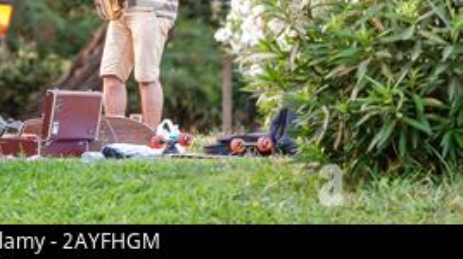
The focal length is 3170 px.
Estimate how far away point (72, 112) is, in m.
16.937
